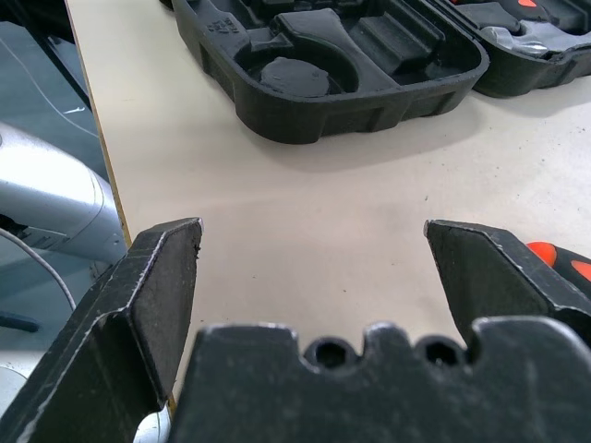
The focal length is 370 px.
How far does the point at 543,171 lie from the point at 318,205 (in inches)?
4.78

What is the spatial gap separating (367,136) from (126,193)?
11.0cm

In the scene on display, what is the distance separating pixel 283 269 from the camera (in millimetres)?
127

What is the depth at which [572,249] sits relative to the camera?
6.08 inches

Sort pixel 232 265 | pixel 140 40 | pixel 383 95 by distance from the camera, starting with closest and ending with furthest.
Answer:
pixel 232 265 → pixel 383 95 → pixel 140 40

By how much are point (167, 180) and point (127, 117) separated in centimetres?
4.2

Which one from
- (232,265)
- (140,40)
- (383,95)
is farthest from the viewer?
(140,40)

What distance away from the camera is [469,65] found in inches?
7.64

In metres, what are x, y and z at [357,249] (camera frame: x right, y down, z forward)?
(0.023, 0.012, 0.137)

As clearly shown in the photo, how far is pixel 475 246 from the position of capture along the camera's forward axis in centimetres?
8.1

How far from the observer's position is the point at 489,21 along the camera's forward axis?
0.748ft

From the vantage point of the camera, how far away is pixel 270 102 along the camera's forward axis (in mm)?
146

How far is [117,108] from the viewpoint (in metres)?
0.163

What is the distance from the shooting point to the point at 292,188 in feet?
0.493

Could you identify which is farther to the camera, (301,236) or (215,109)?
(215,109)

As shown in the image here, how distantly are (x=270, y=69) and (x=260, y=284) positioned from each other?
0.341 feet

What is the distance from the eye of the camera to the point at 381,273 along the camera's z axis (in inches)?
5.22

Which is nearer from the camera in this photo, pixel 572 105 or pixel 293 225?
pixel 293 225

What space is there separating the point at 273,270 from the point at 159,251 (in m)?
0.059

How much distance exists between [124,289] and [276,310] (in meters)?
0.064

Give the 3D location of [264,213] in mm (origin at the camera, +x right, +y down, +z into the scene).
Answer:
(-12, -2, 141)

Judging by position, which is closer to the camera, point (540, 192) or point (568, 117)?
point (540, 192)

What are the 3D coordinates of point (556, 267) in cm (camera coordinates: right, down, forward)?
(8.7, 1.7, 12.2)
